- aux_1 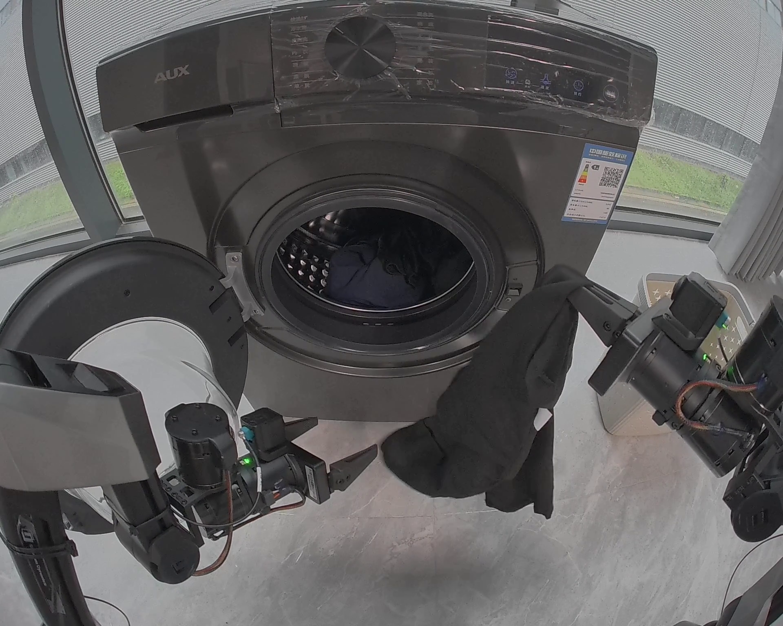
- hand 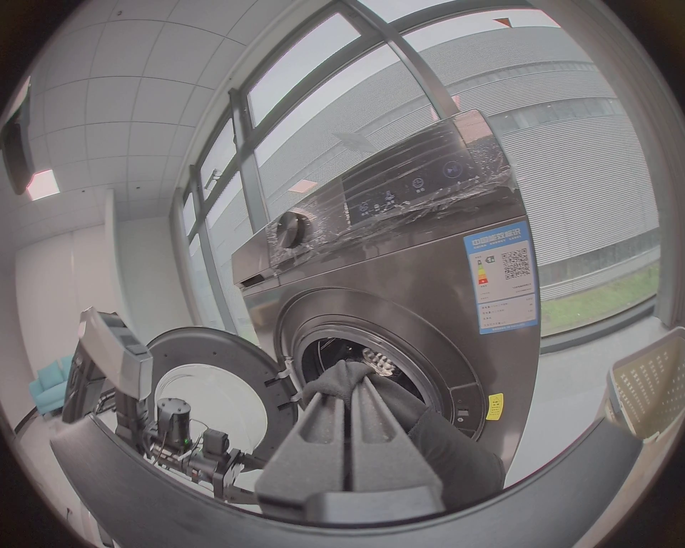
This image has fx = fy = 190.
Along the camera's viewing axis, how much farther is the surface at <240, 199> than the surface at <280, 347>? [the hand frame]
Estimated 47.1 inches.
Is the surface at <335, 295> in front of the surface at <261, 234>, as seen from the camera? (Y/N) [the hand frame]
Y
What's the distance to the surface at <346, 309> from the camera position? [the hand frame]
Roughly 11.0 inches from the viewpoint.
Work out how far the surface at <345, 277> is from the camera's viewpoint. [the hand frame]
About 10.0 inches.
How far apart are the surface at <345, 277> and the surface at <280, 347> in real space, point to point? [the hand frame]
roughly 11.4 inches
